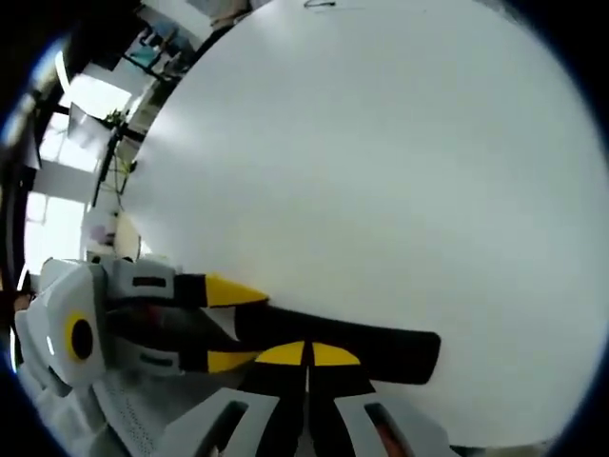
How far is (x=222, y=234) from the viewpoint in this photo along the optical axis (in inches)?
7.37

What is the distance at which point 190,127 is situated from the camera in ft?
0.86

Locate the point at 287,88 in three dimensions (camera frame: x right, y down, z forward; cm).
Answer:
(-2.0, -18.6, 18.3)

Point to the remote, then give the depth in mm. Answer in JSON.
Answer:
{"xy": [381, 347], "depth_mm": 107}

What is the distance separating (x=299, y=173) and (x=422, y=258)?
0.377ft

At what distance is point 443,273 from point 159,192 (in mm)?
393

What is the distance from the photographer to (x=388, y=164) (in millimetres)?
131

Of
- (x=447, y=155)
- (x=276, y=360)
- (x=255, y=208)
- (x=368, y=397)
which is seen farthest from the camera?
(x=255, y=208)

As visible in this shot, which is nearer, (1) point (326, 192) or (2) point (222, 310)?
(1) point (326, 192)

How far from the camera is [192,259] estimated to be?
204mm

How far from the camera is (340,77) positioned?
0.16 m

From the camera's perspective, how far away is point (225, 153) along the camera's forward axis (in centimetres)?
20.5

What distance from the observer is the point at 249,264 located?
16.9 cm

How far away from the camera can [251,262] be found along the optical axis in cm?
16.8

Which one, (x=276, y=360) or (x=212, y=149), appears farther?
(x=212, y=149)

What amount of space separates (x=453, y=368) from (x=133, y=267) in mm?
234

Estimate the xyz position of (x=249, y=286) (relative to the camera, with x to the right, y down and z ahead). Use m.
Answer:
(-0.048, 0.035, 0.167)

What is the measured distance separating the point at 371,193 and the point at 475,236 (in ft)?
0.27
